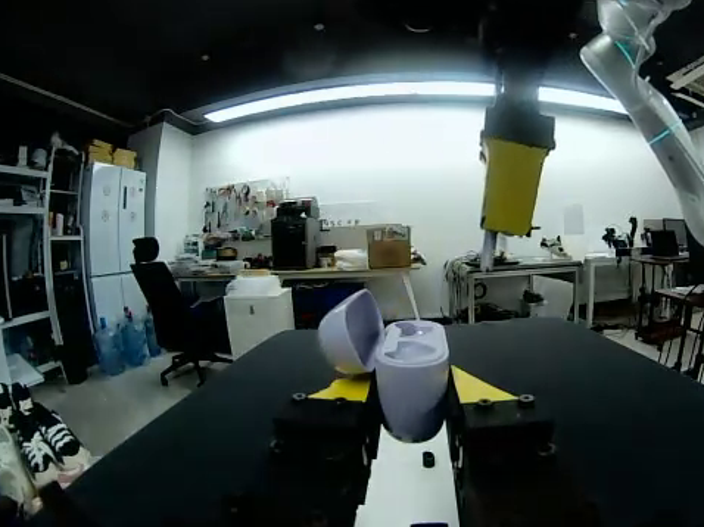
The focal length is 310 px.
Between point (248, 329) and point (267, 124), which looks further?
point (267, 124)

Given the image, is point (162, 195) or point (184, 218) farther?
point (184, 218)

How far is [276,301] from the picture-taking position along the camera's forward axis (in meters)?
2.183

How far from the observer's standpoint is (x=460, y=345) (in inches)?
21.28

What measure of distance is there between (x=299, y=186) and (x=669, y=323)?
159.52 inches

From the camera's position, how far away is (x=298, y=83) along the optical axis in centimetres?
282.1

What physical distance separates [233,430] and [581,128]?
396.4cm

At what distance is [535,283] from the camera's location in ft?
9.042

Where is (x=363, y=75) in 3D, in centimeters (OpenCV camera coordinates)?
(2.7, -182.5, 265.4)

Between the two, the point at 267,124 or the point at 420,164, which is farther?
the point at 267,124

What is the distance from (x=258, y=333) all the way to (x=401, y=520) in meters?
2.185

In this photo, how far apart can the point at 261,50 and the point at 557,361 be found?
12.506 feet

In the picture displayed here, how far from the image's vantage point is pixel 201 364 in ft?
7.964

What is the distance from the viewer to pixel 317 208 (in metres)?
2.974

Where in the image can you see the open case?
(414,365)

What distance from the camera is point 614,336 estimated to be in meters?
2.051

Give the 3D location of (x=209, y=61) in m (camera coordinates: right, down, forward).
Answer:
(-1.871, -2.351, 2.897)

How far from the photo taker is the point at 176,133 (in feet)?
10.687
